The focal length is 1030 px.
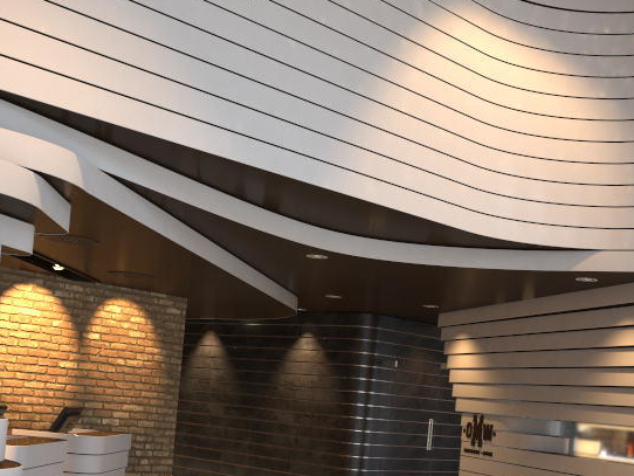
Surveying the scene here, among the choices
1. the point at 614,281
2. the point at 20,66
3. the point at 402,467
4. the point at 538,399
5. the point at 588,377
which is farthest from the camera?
the point at 402,467

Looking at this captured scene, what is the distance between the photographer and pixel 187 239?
8157mm

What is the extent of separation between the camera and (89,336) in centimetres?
1157

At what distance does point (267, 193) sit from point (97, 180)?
159 cm

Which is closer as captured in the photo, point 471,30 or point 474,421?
point 471,30

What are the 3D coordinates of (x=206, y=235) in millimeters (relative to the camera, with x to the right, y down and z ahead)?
(-910, -11, 8632)

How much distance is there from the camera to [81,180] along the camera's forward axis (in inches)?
237

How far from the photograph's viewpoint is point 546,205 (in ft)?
28.4

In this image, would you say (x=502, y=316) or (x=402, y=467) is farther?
(x=402, y=467)

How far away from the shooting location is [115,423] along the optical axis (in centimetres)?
1173

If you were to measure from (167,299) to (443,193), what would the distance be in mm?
5197

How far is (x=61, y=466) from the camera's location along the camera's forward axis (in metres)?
8.46

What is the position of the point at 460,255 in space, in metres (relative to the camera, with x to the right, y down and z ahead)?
(1.25, 0.16, 9.04)

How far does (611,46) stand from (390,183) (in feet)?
8.25

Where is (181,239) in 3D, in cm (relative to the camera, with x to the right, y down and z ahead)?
(-103, 2, 800)

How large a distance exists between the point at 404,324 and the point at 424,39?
669 centimetres

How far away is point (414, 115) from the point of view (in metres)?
7.88

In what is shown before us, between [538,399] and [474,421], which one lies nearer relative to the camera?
[538,399]

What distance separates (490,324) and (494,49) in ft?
13.8

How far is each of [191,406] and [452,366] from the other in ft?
17.1

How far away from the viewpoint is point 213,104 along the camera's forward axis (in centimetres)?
652

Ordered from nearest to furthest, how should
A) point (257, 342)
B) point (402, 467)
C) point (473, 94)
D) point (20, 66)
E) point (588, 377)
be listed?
1. point (20, 66)
2. point (473, 94)
3. point (588, 377)
4. point (402, 467)
5. point (257, 342)

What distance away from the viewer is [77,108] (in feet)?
19.2
